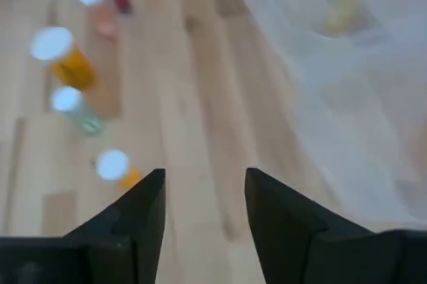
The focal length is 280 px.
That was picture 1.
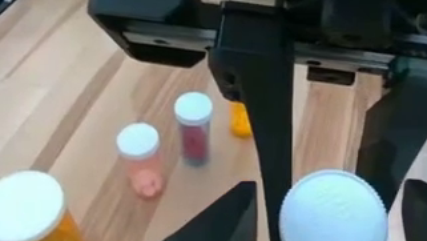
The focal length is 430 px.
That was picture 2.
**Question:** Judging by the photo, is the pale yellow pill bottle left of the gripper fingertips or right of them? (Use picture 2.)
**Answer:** left

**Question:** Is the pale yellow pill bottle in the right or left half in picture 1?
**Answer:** left

